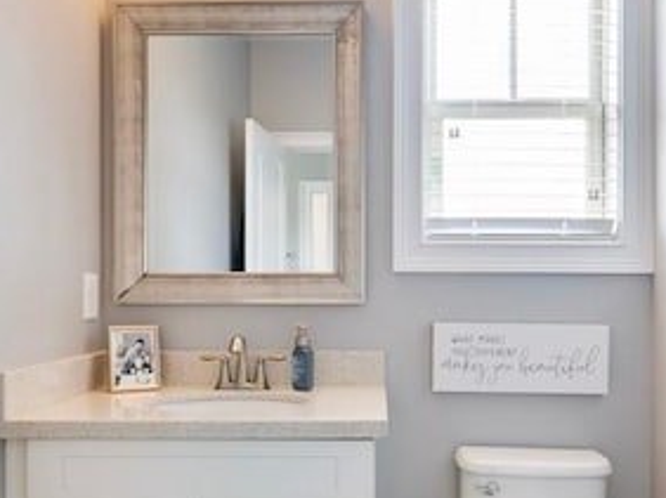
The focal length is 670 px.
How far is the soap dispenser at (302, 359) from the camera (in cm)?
183.9
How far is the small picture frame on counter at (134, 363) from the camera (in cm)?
183.1
